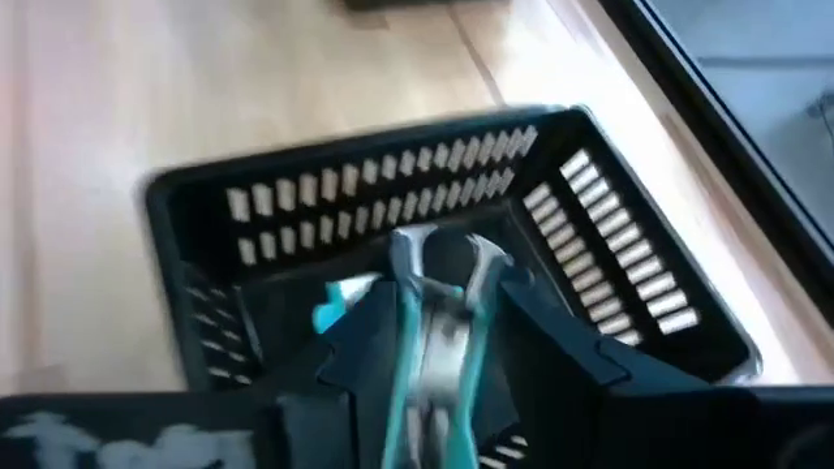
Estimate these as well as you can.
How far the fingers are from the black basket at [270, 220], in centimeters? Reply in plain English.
The black basket at [270, 220] is located 6 centimeters from the end effector's fingertips.
